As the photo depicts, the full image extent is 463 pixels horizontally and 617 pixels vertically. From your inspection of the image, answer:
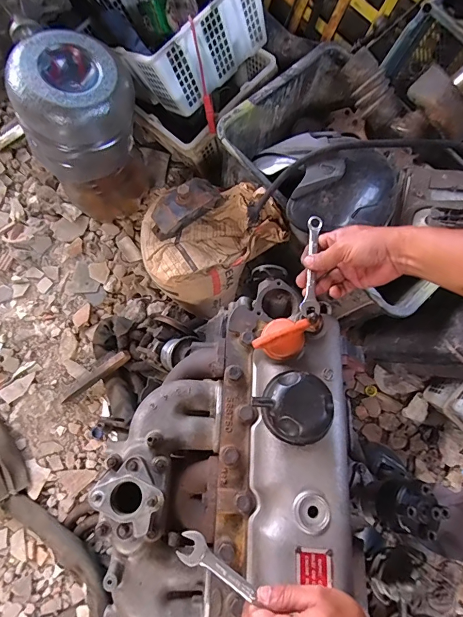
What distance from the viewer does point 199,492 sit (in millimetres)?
537

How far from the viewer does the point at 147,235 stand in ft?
3.180

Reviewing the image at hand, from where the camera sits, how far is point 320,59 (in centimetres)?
92.6

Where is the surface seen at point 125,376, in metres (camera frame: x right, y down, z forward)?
(-0.291, 0.188, 1.059)

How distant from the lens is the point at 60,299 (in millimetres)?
1148

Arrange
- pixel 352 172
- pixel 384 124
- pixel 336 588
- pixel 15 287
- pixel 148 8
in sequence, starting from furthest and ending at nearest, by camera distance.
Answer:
pixel 15 287
pixel 148 8
pixel 384 124
pixel 352 172
pixel 336 588

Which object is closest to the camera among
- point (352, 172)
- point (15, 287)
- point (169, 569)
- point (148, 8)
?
point (169, 569)

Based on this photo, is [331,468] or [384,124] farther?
[384,124]

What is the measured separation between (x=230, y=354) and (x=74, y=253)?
2.674 feet

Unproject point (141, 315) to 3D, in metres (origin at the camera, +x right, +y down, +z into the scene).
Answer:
(-0.260, 0.019, 1.110)

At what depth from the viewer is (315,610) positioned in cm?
35.7

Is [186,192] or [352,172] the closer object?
[352,172]

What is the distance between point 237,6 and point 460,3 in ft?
1.522

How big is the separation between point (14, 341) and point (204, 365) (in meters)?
0.773

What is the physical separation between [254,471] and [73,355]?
0.770 meters

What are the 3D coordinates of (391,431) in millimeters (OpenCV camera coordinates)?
(451, 347, 1081)

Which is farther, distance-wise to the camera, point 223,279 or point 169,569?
point 223,279

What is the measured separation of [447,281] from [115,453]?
46.7 centimetres

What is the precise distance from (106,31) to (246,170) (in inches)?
23.83

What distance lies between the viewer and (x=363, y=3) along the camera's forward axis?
908 mm

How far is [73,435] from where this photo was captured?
3.415ft

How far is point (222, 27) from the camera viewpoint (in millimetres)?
865

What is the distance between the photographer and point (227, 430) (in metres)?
0.537
